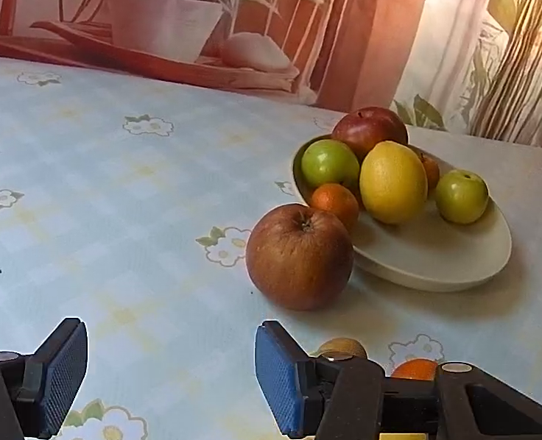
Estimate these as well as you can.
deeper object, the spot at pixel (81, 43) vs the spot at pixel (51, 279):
The spot at pixel (81, 43)
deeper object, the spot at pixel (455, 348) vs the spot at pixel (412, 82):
The spot at pixel (412, 82)
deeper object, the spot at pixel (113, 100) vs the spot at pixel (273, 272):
The spot at pixel (113, 100)
